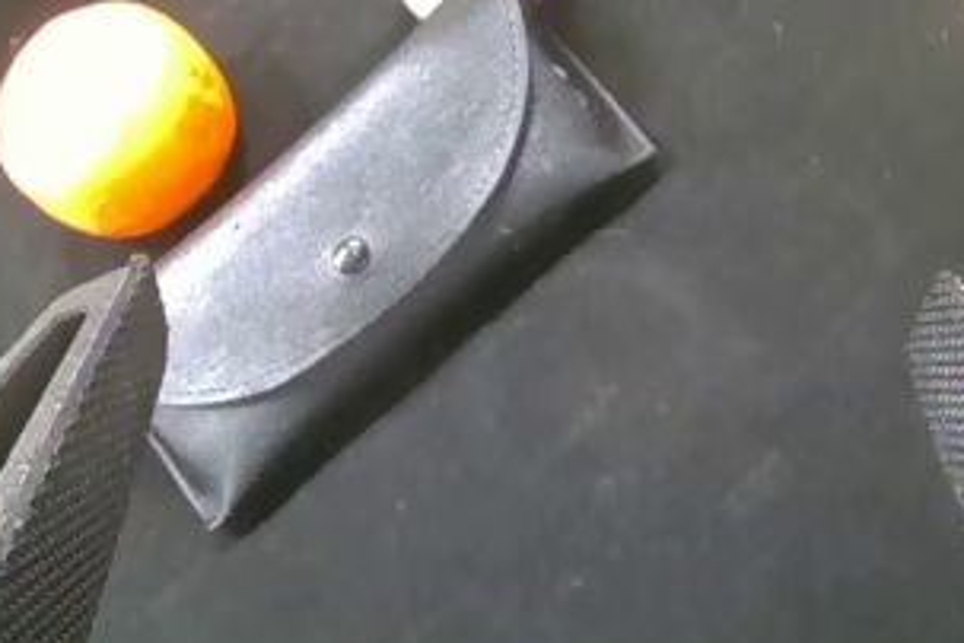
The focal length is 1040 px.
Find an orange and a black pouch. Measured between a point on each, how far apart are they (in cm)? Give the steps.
Orange: at (116, 113), depth ≈ 31.4 cm
Black pouch: at (389, 246), depth ≈ 27.4 cm
Difference across the image ≈ 9.7 cm
Depth difference = 31.4 - 27.4 = 4.0 cm
Total distance = sqrt(difference across the image^2 + depth difference^2) = sqrt(9.7^2 + 4.0^2) = 10.5 cm
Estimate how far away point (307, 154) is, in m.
0.289
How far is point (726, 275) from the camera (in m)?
0.263
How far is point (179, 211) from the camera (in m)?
0.337
